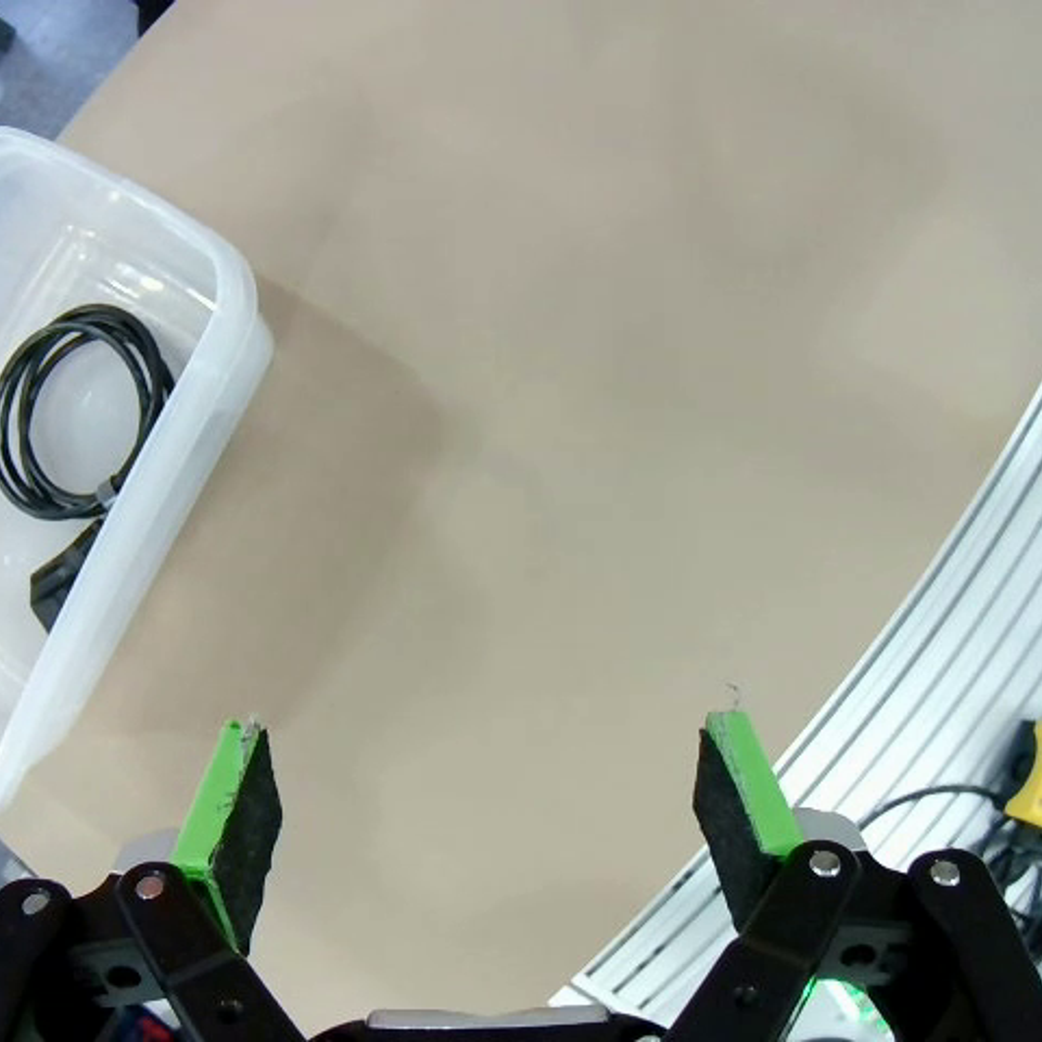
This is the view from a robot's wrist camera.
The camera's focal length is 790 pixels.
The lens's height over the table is 41.8 centimeters.
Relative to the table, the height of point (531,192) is 0.0 centimeters.
